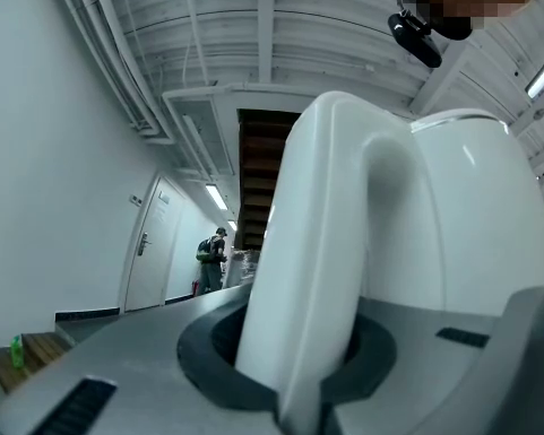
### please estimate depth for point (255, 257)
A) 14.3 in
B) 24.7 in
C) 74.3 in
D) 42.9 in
C)

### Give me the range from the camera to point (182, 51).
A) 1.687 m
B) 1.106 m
B)

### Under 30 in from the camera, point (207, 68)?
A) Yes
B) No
B)

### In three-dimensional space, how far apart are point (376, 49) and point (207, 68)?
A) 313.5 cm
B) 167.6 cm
B)

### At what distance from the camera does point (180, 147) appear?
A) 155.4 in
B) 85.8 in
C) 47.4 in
B)

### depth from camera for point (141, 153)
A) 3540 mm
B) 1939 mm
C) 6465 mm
B)

